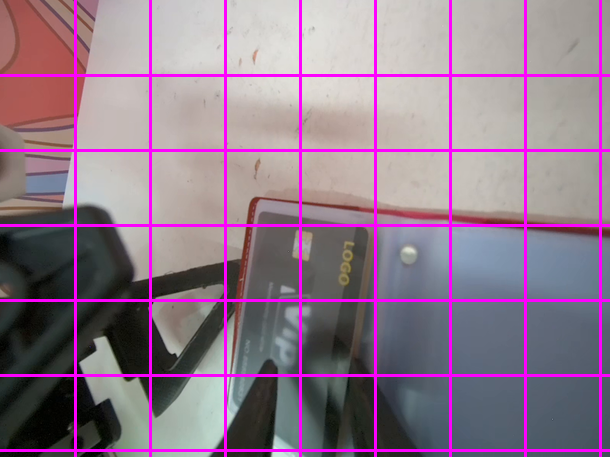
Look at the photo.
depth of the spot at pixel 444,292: 3 inches
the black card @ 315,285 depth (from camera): 4 inches
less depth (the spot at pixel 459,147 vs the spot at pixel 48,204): the spot at pixel 459,147
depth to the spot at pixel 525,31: 3 inches
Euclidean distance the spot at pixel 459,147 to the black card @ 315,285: 3 inches
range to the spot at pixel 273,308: 4 inches
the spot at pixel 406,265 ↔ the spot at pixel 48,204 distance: 19 inches
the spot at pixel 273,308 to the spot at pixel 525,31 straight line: 5 inches
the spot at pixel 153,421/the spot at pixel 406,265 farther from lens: the spot at pixel 153,421
